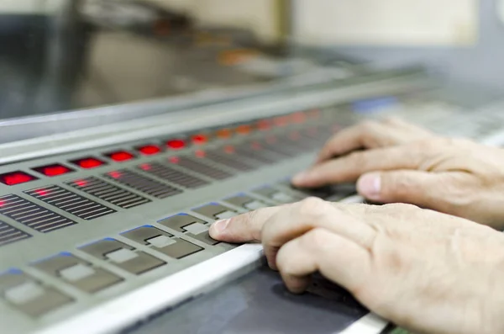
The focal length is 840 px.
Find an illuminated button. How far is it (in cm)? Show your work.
Pixel: (53, 170)
Edge pixels: (34, 170), (73, 170)
Apparent size = 73 - 34 = 39 px
Actual size ≈ 2.4 cm
Depth = focal length · actual size / apparent size = 840 · 2.4 / 39 = 51.7 cm
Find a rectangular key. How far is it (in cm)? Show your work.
Pixel: (78, 273)
Edge pixels: (32, 264), (121, 281)
Apparent size = √((121 - 32)² + (281 - 264)²) = 91 px
Actual size ≈ 4.4 cm
Depth = focal length · actual size / apparent size = 840 · 4.4 / 91 = 40.6 cm
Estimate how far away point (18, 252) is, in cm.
42.0
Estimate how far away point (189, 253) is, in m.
0.44
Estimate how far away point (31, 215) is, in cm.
45.5
